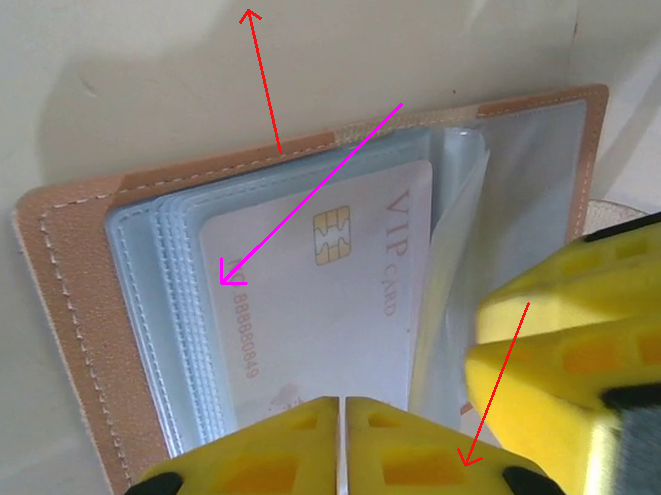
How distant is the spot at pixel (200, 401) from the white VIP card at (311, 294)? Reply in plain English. The estimated distance from the spot at pixel (200, 401) to the white VIP card at (311, 294) is 3.0 centimeters.
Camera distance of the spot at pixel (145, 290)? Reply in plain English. From the viewpoint of this photo, the spot at pixel (145, 290) is 8.1 centimeters away.
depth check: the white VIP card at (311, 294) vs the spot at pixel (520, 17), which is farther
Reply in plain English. Of the white VIP card at (311, 294) and the spot at pixel (520, 17), the one sitting further away is the spot at pixel (520, 17).
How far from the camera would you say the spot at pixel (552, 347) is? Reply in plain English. In camera coordinates, the spot at pixel (552, 347) has a depth of 9.5 centimeters.
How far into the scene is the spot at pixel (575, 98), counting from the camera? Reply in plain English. The camera is separated from the spot at pixel (575, 98) by 14.4 centimeters.
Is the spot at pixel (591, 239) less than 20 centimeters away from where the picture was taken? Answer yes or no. Yes.
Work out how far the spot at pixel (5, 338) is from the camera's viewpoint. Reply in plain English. The range from the camera to the spot at pixel (5, 338) is 8.0 centimeters.
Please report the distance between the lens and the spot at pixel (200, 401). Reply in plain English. From where the picture was taken, the spot at pixel (200, 401) is about 9.3 centimeters away.
